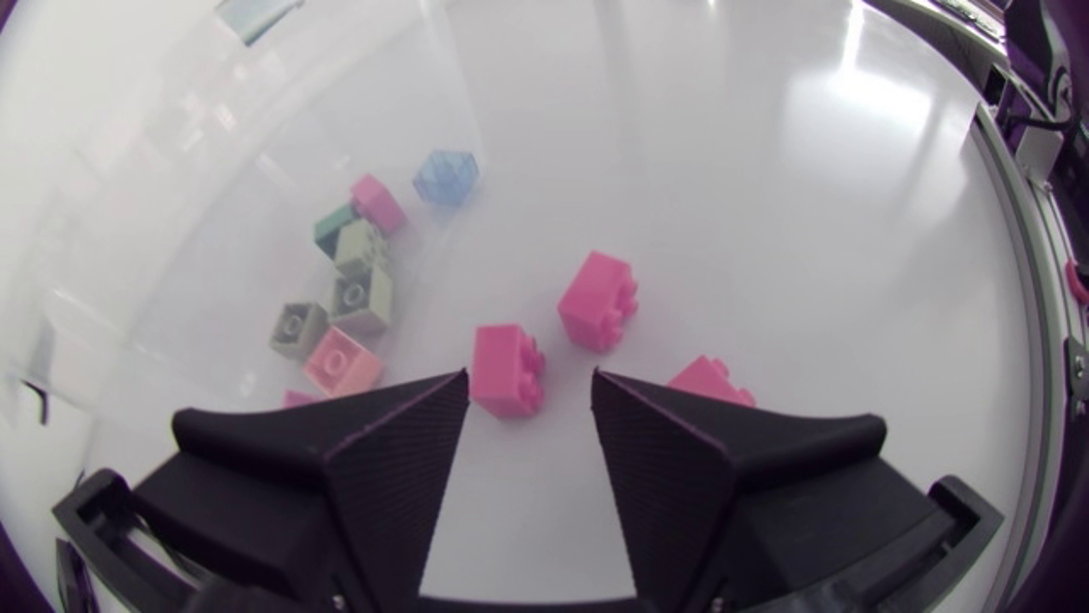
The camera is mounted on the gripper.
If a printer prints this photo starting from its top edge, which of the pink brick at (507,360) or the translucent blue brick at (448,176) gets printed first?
the translucent blue brick
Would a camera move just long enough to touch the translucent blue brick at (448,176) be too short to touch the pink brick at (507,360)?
no
